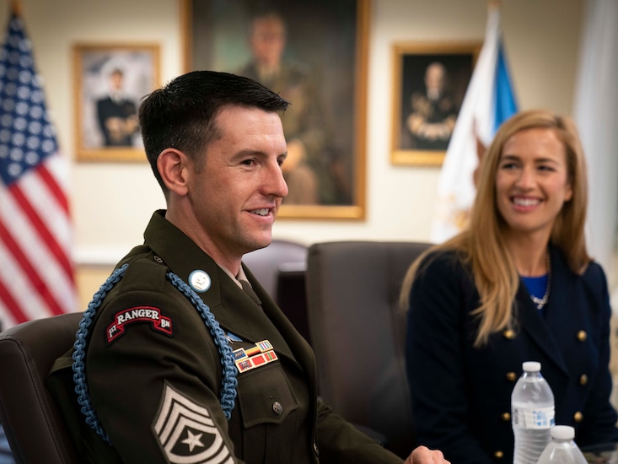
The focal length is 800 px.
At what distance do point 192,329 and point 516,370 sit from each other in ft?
3.83

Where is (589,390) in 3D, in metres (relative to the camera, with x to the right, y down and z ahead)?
(0.76, 0.43, 2.16)

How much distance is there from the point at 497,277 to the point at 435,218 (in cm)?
252

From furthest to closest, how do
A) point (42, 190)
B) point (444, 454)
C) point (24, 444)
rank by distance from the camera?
point (42, 190)
point (444, 454)
point (24, 444)

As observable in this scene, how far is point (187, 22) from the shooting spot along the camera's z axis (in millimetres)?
5338

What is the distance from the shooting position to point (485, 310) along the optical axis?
6.84 feet

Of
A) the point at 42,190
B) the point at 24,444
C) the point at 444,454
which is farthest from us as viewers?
the point at 42,190

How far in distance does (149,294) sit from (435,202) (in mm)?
4059

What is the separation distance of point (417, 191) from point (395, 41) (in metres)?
0.99

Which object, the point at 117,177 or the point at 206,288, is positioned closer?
the point at 206,288

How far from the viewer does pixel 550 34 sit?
16.8ft

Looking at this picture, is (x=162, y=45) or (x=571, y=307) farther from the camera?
(x=162, y=45)

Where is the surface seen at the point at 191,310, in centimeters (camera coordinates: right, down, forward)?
(-18, 12, 124)

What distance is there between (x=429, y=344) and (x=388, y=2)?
143 inches

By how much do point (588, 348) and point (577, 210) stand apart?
404 millimetres

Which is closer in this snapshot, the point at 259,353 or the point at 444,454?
the point at 259,353

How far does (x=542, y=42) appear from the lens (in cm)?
514

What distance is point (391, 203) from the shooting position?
5.34 meters

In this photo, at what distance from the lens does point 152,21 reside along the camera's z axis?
5405 millimetres

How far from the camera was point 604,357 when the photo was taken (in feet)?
7.32

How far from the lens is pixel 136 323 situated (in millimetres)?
1131

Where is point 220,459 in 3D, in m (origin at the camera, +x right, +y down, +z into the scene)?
(-0.12, 0.31, 1.09)

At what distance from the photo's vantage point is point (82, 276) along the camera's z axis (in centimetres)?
547
